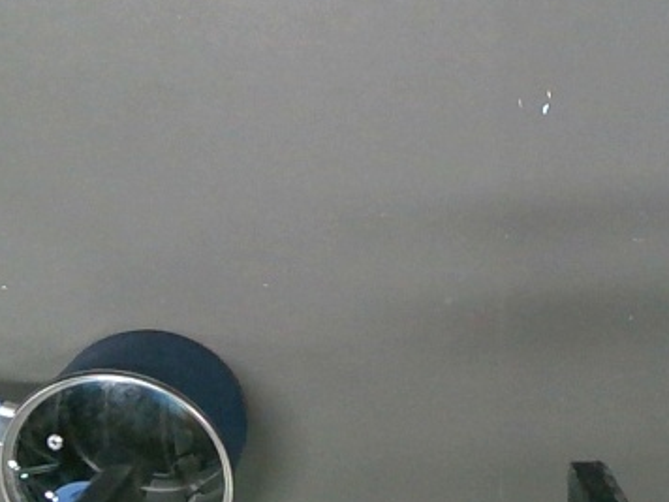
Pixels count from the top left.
**Question:** How far from the camera would you say the point at (378, 345) is?
**Answer:** 592 mm.

**Question:** What's the camera's distance to the point at (79, 202)?
**Answer:** 578 mm.

**Question:** What's the distance from my viewpoint to the point at (175, 267)?
**Answer:** 587 mm.

**Question:** What depth does the camera see the point at (177, 108) at?
**Answer:** 548 mm.

**Question:** Measure the point at (566, 273) to the point at (175, 267), straight line.
**Answer:** 307 mm.

**Question:** Estimate the camera's range to the point at (566, 273).
**Answer:** 559 mm.

**Question:** For this image, determine the depth of the point at (29, 243).
**Answer:** 592 mm.

